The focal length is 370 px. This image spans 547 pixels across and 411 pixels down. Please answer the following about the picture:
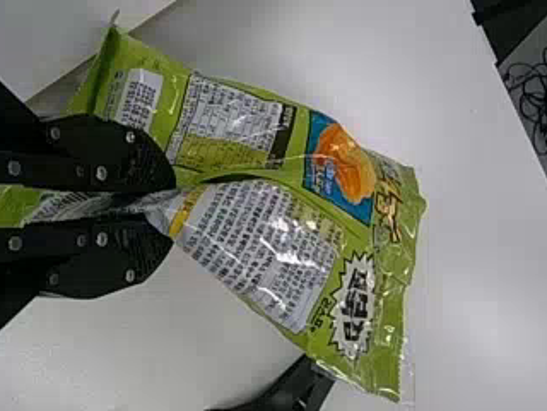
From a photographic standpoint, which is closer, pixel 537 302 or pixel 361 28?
pixel 361 28

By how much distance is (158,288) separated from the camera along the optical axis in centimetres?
27.7

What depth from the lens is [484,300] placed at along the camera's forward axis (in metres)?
0.445

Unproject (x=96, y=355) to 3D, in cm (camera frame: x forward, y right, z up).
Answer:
(26.1, -12.2, -10.3)

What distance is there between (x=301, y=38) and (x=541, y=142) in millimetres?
1797

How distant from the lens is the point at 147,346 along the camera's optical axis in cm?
27.6

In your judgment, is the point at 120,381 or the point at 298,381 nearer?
the point at 120,381

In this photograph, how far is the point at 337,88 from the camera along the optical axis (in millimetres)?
344

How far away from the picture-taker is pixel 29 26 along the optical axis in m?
0.218

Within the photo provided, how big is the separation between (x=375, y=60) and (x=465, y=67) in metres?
0.135

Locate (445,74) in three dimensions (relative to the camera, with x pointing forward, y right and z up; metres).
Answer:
(0.403, 0.192, 0.146)

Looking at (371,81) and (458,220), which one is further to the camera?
(458,220)

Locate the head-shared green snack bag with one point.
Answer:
[282, 206]

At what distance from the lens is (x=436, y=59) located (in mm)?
396

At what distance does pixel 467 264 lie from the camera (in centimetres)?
42.8

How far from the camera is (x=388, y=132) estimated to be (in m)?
0.372

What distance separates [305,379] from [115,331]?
0.166m

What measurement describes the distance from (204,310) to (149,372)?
5.7 centimetres
